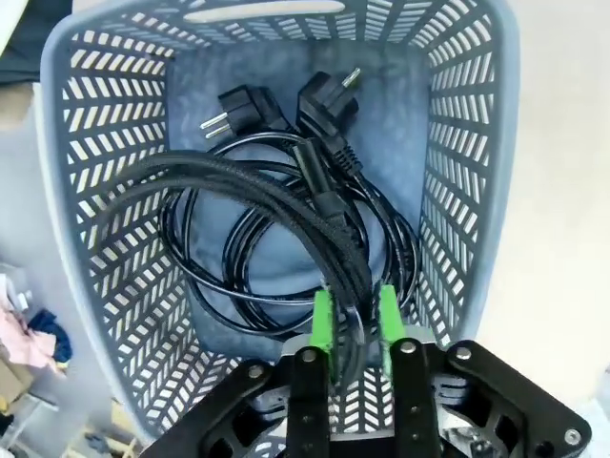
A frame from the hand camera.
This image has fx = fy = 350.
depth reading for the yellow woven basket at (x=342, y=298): No yellow woven basket visible
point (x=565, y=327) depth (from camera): 27.4 centimetres
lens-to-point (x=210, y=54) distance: 23.0 centimetres
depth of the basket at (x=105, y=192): 19.3 centimetres
